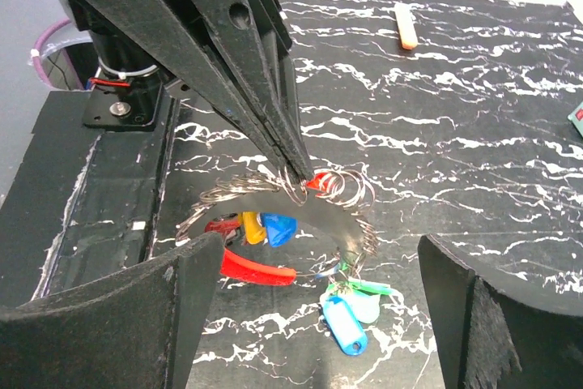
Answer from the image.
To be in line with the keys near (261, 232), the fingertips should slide 3 cm left.
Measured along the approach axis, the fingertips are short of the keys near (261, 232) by 3 cm.
